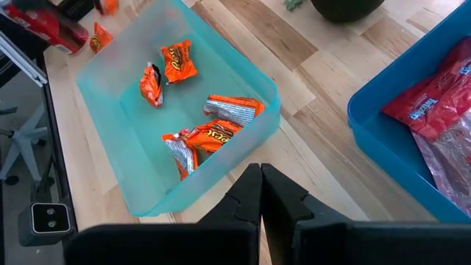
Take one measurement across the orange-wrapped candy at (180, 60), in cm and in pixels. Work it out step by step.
Actual span ≈ 3.7 cm
Edge pixels: (165, 64), (190, 59)
Apparent span = √((190 − 165)² + (64 − 59)²) = 25 px
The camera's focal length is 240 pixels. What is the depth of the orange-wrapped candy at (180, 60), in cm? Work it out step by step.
Depth = focal length × actual span ÷ apparent span = 240 × 3.7 ÷ 25 = 35.5 cm
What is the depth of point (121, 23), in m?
0.469
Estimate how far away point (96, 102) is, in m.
0.331
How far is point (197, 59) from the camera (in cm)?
36.0
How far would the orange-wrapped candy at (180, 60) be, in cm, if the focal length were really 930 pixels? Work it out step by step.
Depth = focal length × actual span ÷ apparent span = 930 × 3.7 ÷ 25 = 137.6 cm
